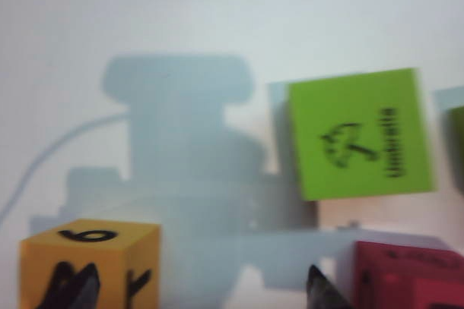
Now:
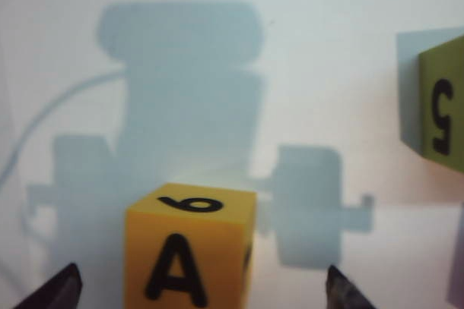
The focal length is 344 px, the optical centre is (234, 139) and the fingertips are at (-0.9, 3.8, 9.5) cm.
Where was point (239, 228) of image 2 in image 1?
[117, 255]
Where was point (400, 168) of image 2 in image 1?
[279, 198]
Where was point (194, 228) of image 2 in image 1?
[79, 256]
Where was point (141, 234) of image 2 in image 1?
[33, 263]
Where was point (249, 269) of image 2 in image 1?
[145, 294]
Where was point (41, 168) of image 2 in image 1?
out of view
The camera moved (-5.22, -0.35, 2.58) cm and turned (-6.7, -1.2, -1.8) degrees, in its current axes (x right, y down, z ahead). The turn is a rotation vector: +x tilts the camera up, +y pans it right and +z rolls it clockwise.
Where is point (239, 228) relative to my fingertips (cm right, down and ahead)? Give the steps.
Match in image 1: (117, 255)
Lens distortion: small
Without the rotation = (117, 255) rotated by (6.7, 1.2, 1.8) degrees = (126, 208)
Parallax in x = 126 - 239 = -113 px
Pixels from centre = 126 - 234 = -108 px
Depth = (focal length · move right - pixels from centre · move ahead) / parallax = (344 · (-5.22) - (-108) · 2.58) / (-113) = (-1795.68 - (-278.64)) / (-113) = -1517.04 / (-113) = 13.4 cm
Right of the camera = (x - centre x) · depth / focal length = (239 - 234) · 13.4 / 344 = 0.2 cm
Down from the camera = (y - centre y) · depth / focal length = (228 - 139) · 13.4 / 344 = 3.5 cm
From the fingertips = (right, down, depth) - fingertips = (0.2, 3.5, 13.4) - (-0.9, 3.8, 9.5) = (1.1, -0.3, 3.9) cm
If I closed now, would that point be between the fingertips? no
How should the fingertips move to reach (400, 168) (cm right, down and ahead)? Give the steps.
Match in image 1: (279, 198)
Lens distortion: small
Without the rotation = (279, 198) rotated by (6.7, 1.2, 1.8) degrees = (284, 159)
Parallax in x = 284 - 400 = -116 px
Pixels from centre = 284 - 234 = 50 px
Depth = (focal length · move right - pixels from centre · move ahead) / parallax = (344 · (-5.22) - 50 · 2.58) / (-116) = (-1795.68 - 129) / (-116) = -1924.68 / (-116) = 16.6 cm
Right of the camera = (x - centre x) · depth / focal length = (400 - 234) · 16.6 / 344 = 8.0 cm
Down from the camera = (y - centre y) · depth / focal length = (168 - 139) · 16.6 / 344 = 1.4 cm
From the fingertips = (right, down, depth) - fingertips = (8.0, 1.4, 16.6) - (-0.9, 3.8, 9.5) = (8.9, -2.4, 7.1) cm
If I closed now, would that point be between the fingertips? no
